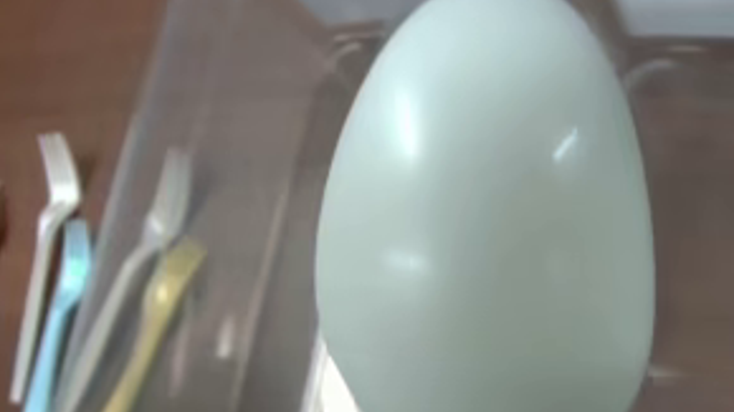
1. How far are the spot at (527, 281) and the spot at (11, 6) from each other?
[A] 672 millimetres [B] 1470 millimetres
[A] 672 millimetres
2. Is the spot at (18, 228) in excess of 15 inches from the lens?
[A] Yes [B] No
[A] Yes
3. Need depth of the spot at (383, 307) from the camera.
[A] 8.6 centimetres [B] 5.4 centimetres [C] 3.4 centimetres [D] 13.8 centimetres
[A] 8.6 centimetres
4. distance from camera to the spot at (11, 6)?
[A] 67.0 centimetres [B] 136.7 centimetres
[A] 67.0 centimetres
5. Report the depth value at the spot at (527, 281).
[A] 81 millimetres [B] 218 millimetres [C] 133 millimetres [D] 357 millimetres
[A] 81 millimetres
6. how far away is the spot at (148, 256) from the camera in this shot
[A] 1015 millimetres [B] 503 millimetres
[B] 503 millimetres
